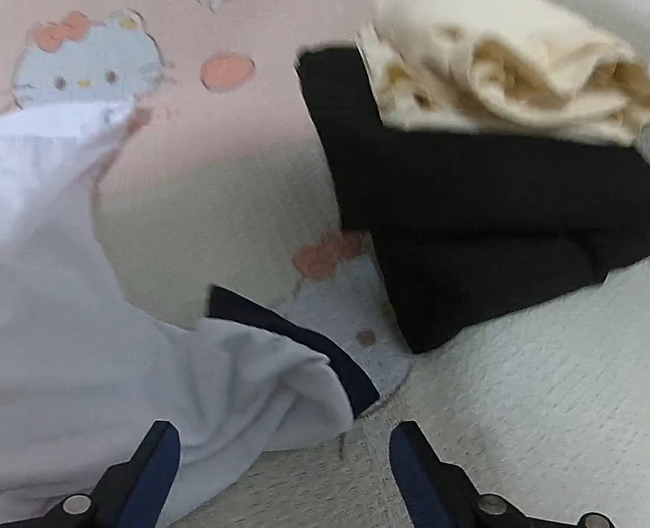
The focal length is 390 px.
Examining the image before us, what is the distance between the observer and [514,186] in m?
0.178

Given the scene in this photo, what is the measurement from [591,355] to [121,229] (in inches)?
13.13

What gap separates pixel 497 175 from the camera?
0.585 ft

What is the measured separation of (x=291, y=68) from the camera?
0.427 metres

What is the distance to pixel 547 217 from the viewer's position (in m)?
0.180

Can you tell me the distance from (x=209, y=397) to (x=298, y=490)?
0.055m

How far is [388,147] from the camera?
0.188m

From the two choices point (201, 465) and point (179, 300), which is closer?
point (201, 465)

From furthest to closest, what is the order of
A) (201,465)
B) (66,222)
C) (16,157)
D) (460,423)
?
(16,157) > (66,222) > (460,423) > (201,465)

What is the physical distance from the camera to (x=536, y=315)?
0.743 ft

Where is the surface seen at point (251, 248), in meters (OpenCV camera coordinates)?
(-0.046, -0.010, 0.241)

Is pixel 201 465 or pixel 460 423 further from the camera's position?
pixel 460 423

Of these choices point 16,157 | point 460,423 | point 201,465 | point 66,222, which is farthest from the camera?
point 16,157

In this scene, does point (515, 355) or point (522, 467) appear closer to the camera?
point (522, 467)

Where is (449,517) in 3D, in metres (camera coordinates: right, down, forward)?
(0.028, 0.051, 0.065)

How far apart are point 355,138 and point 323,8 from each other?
1.141 feet

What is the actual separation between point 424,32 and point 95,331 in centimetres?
22.3

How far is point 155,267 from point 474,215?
7.21 inches

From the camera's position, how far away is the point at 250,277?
0.223 metres

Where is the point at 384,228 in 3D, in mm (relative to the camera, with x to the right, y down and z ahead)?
(29, -18, 187)

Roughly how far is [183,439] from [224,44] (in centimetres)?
43.6

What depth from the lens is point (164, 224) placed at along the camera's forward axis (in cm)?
25.1

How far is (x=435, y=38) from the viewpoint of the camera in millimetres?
165
